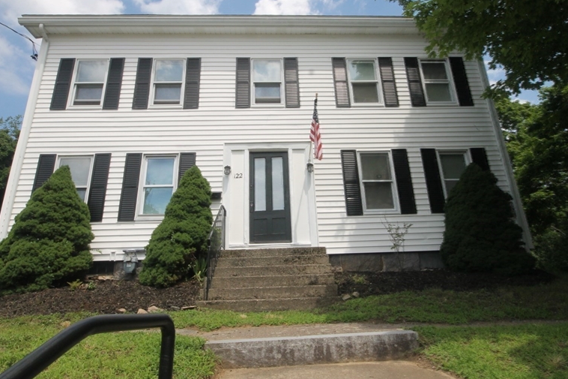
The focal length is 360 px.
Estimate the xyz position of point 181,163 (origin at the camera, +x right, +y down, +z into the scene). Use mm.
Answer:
(-2560, -662, 9003)

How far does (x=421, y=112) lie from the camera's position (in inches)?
385

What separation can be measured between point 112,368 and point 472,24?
728 centimetres

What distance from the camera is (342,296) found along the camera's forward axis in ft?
21.4

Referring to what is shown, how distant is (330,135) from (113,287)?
6.11 meters

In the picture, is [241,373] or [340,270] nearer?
[241,373]

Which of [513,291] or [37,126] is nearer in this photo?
[513,291]

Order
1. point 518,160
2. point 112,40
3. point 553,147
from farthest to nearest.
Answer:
1. point 518,160
2. point 553,147
3. point 112,40

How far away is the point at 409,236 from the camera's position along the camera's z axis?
28.9 feet

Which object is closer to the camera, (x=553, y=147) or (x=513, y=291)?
(x=513, y=291)

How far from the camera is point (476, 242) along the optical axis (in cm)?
773

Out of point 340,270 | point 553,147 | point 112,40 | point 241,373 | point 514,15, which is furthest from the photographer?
point 553,147

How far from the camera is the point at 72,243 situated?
7699 millimetres

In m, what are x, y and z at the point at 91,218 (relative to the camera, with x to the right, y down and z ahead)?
(-4.56, 0.68, 8.52)

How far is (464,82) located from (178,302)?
925 centimetres

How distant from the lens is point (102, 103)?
9335 mm

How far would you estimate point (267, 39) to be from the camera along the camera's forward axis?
10.1 m

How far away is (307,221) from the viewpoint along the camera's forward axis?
28.8ft

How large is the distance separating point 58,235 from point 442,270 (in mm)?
8319

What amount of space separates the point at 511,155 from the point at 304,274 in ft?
46.8

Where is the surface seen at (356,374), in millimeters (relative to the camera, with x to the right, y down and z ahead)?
(710, 1819, 3634)

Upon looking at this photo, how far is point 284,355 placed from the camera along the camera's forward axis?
401 cm

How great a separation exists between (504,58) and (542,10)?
1.41 metres
